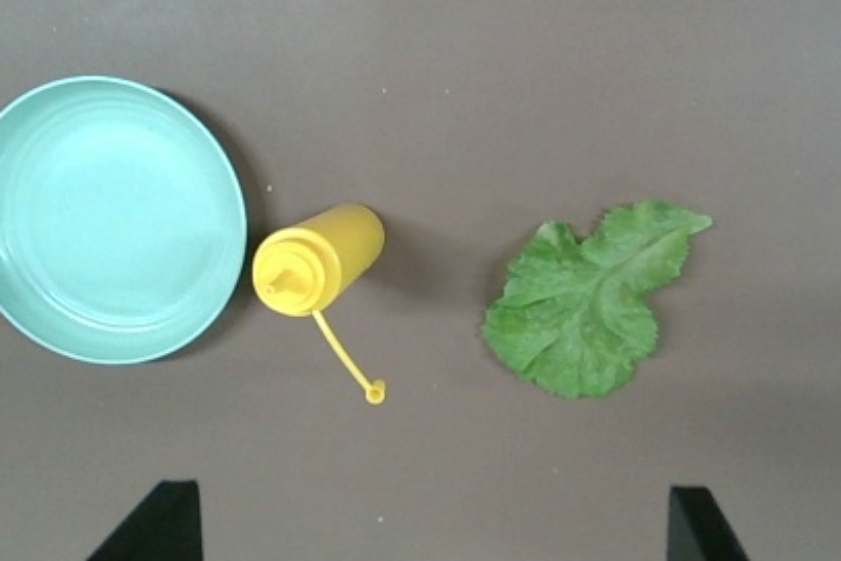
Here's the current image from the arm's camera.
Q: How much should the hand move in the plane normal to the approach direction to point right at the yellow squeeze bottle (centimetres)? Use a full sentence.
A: Before approaching the yellow squeeze bottle, the arm must first move 8.2cm left and 0.7cm up.
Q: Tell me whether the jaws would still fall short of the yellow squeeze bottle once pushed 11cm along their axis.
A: Yep
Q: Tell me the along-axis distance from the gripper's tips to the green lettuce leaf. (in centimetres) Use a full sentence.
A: The remaining forward travel before the fingers are even with the green lettuce leaf is 38.1cm.
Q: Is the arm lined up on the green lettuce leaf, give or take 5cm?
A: Nope
